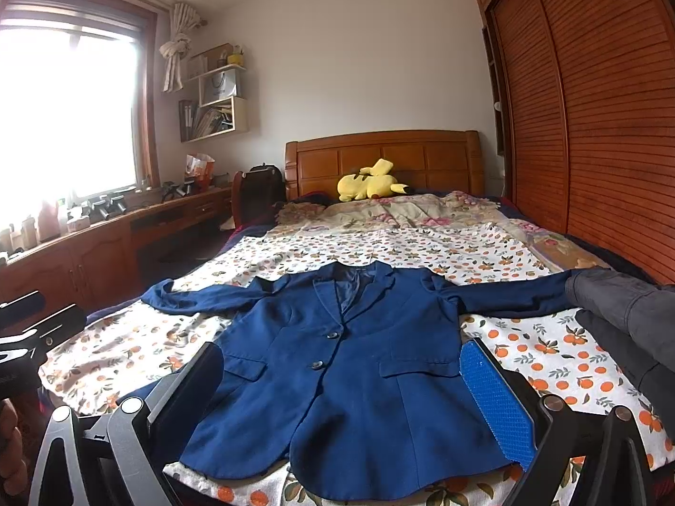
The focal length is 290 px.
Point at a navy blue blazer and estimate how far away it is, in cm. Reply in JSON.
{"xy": [341, 362], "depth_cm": 44.2}
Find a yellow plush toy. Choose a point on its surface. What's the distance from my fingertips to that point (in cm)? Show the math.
Where the fingertips would meet: pixel (345, 340), depth ≈ 12.9 cm
Yellow plush toy: pixel (372, 184), depth ≈ 190.6 cm
Ahead = object depth - fingertip depth = 190.6 - 12.9 = 177.7 cm
Right of the fingertips ≈ 19.9 cm
Down from the fingertips ≈ -54.3 cm
Total distance = √(ahead² + right² + down²) = √(177.7² + 19.9² + (-54.3)²) = 186.9 cm
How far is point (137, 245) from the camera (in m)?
1.277
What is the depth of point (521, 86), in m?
1.194
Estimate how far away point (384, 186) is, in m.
1.876
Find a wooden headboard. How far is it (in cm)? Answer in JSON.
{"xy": [428, 158], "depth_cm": 198.3}
